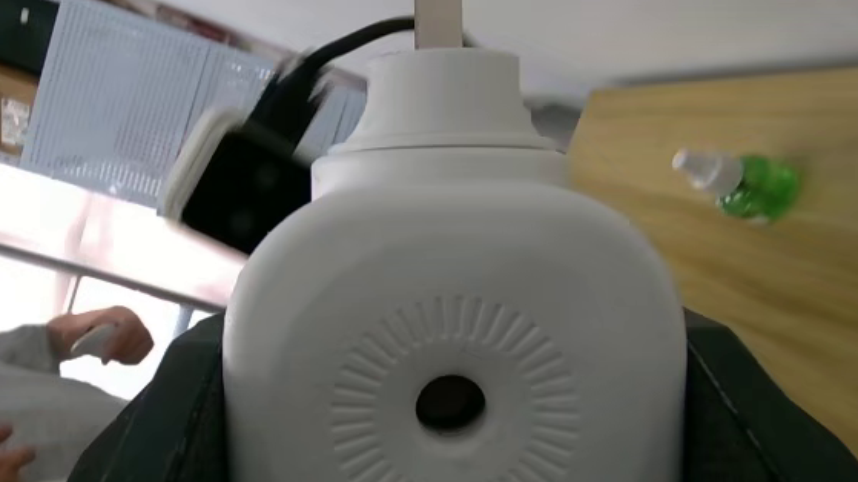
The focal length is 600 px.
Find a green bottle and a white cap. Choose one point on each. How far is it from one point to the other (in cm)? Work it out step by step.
Green bottle: pixel (754, 188), depth ~ 37.6 cm
White cap: pixel (712, 172), depth ~ 37.3 cm
Gap in the image plane ~ 3.0 cm
Depth gap = 37.6 - 37.3 = 0.3 cm
Total distance = sqrt(gap in the image plane**2 + depth gap**2) = sqrt(3.0**2 + 0.3**2) = 3.0 cm
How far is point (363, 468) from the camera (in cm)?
7.2
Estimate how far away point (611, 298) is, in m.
0.071
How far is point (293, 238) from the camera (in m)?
0.072
